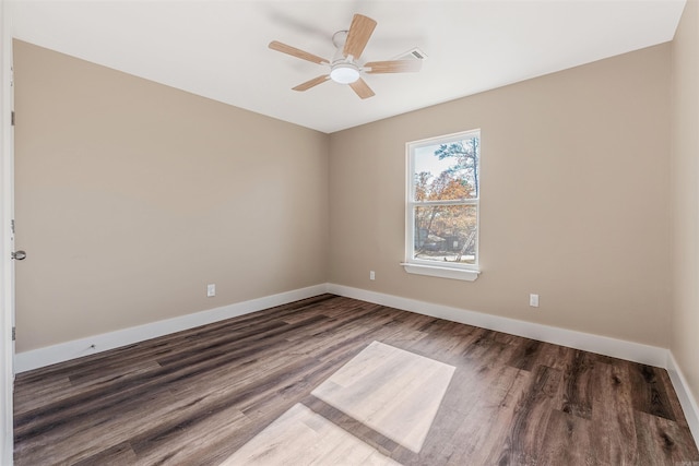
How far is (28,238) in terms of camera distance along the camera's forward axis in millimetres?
2338

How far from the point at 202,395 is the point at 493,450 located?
180cm

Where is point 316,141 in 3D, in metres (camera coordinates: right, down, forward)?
(-0.50, -1.39, 4.59)

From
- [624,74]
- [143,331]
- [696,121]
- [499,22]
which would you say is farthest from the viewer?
[143,331]

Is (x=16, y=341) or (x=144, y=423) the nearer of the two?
(x=144, y=423)

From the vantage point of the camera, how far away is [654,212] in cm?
238

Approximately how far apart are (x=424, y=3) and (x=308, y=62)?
3.46ft

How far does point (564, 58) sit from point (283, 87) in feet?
8.27

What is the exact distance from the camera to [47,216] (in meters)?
2.42

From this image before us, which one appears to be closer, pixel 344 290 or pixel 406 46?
pixel 406 46

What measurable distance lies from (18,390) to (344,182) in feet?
12.4

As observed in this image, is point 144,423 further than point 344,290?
No

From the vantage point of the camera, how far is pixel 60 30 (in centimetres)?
217

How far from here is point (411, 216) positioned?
3.92 m

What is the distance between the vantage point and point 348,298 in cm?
447

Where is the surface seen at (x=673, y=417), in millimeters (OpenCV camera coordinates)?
(1900, 1083, 1781)

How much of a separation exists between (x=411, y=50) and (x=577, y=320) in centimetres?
271

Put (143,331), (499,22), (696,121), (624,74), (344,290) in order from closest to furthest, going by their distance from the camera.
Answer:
1. (696,121)
2. (499,22)
3. (624,74)
4. (143,331)
5. (344,290)

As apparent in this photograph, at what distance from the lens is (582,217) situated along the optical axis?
8.74 ft

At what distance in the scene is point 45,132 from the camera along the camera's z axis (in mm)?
2393

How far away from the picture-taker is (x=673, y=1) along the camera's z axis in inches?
74.0

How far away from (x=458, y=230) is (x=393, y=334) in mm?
1403

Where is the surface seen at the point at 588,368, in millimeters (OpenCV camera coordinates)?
(1859, 1055, 2365)
